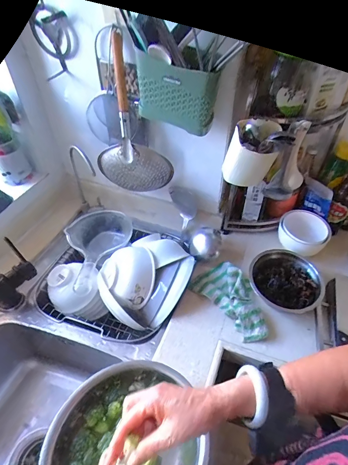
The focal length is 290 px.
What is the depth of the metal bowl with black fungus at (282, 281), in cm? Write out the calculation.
Edges: (250, 282), (323, 282)
Physical size ≈ 17.6 cm
Apparent size = 323 − 250 = 73 px
Depth = focal length × physical size ÷ apparent size = 290 × 17.6 ÷ 73 = 69.9 cm
